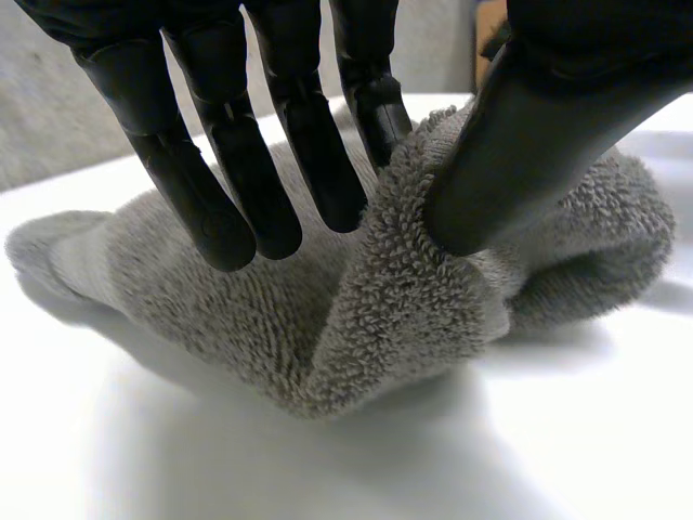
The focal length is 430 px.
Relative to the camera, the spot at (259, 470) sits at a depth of 19.6 centimeters.
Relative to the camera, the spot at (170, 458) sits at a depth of 19.9 centimeters.
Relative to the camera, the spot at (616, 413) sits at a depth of 20.3 centimeters.
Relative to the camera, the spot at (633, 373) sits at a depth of 22.1 centimeters.
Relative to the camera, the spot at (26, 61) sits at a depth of 55.1 centimeters.
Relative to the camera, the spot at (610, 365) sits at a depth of 22.6 centimeters.
